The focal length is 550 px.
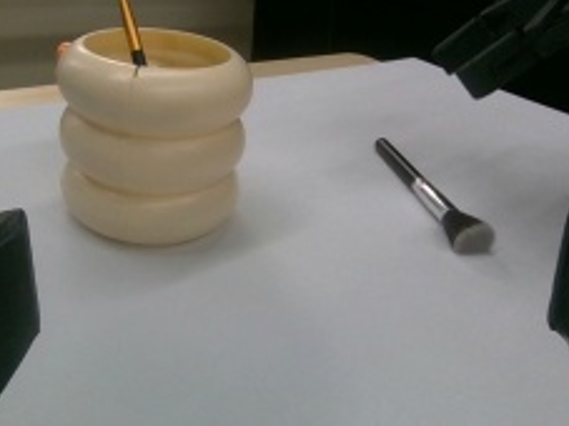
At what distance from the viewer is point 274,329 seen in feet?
0.846

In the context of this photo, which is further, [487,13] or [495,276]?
[487,13]

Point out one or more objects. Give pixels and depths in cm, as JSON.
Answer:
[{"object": "golden shaft", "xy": [129, 26], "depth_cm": 29.7}]

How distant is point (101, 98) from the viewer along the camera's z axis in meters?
0.248

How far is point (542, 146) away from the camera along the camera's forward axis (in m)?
0.522

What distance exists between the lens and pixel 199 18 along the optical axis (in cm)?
181.1

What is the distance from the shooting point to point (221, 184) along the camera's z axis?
301 mm

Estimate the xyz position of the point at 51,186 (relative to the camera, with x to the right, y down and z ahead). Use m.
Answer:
(-0.147, -0.017, 0.331)

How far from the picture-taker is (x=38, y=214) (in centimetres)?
30.3

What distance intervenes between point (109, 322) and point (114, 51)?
0.506 feet

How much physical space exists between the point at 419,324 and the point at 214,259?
0.364 ft

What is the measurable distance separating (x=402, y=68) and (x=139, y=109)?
0.512 m

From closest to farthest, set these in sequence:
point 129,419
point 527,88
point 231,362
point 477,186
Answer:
point 129,419
point 231,362
point 477,186
point 527,88

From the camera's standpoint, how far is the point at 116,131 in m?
0.257

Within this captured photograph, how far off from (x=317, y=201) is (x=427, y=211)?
0.254 ft

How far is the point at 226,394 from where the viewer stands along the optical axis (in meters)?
0.221

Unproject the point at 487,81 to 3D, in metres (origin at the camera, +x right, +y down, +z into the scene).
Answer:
(0.123, -0.081, 0.339)

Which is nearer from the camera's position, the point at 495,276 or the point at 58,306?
the point at 58,306
